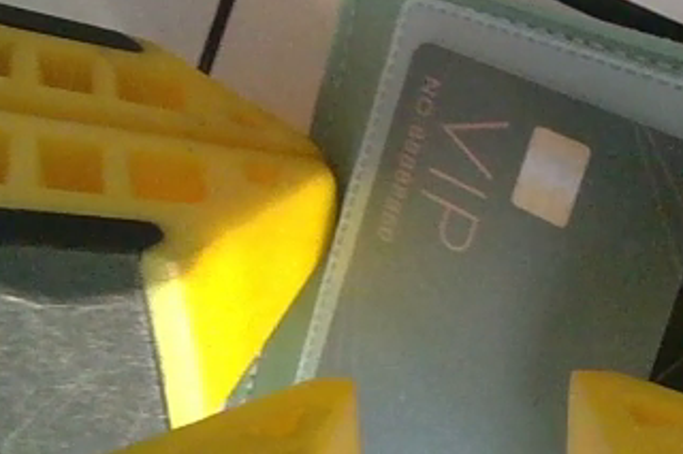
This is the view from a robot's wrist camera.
gripper lateral delta to the grey VIP credit card ... Right: 0.4 inches.
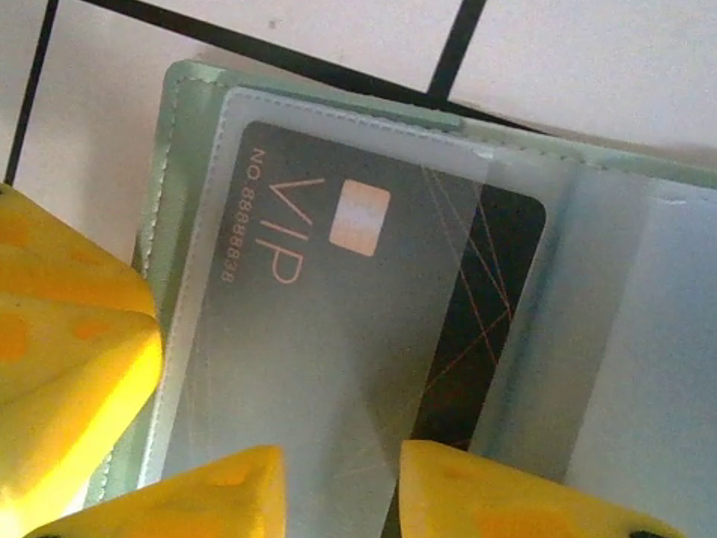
gripper lateral delta to the credit card at (369, 272) ... Right: 0.2 inches.
